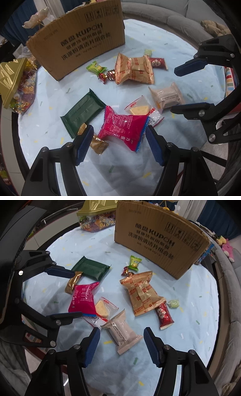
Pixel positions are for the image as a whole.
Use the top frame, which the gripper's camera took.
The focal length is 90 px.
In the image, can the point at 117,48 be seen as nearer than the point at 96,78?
No

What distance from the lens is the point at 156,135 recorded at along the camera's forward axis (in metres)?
0.091

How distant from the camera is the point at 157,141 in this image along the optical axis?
0.081 metres

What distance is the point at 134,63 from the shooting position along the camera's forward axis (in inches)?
6.14

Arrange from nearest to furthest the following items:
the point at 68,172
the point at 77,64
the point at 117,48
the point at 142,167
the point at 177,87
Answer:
the point at 68,172 < the point at 142,167 < the point at 177,87 < the point at 77,64 < the point at 117,48

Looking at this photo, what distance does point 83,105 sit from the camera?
6.55 inches

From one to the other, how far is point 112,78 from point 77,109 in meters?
0.094

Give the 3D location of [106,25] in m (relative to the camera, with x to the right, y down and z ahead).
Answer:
(-0.031, -0.181, 0.161)

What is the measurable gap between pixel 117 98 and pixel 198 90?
0.626 feet

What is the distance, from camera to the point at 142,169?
0.118 m

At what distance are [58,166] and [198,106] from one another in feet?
0.834

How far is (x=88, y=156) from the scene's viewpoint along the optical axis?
0.137 metres

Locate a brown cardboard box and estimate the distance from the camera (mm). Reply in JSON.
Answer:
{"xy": [78, 37], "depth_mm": 154}

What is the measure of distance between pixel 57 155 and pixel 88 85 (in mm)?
158

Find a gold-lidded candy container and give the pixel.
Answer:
(13, 84)

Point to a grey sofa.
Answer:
[173,16]

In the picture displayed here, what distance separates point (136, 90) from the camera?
17.6 cm

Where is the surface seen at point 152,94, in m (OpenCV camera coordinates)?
(0.057, -0.013, 0.152)

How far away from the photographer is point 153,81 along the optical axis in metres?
0.174

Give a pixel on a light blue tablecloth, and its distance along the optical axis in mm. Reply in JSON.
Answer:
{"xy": [150, 42], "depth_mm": 237}

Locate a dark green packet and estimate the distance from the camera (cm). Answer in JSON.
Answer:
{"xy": [84, 113], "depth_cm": 16.0}

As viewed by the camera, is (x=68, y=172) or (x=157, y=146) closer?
(x=68, y=172)

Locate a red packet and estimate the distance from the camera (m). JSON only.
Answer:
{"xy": [123, 125], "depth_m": 0.125}
